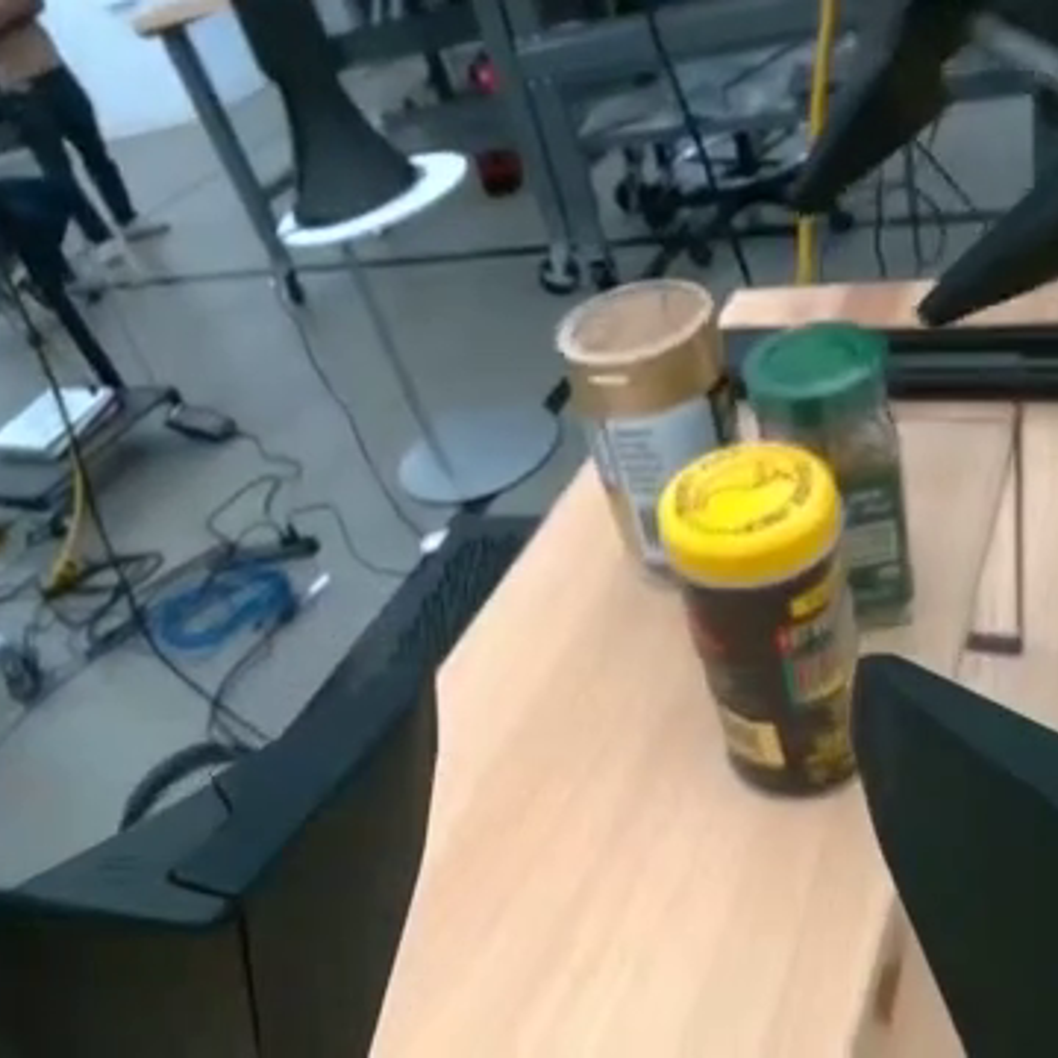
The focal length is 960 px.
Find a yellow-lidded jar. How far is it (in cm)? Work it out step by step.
Position in the image: (750, 512)
Edges: (692, 628), (849, 610)
Span in pixels = √((849 − 692)² + (628 − 610)²) = 158 px
Physical span ≈ 4.4 cm
Depth = focal length × physical span ÷ span in pixels = 960 × 4.4 ÷ 158 = 26.7 cm
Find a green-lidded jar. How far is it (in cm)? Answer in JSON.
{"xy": [815, 365], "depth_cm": 29.8}
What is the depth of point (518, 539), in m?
1.039
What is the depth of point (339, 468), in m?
2.451
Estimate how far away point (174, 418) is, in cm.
283.5
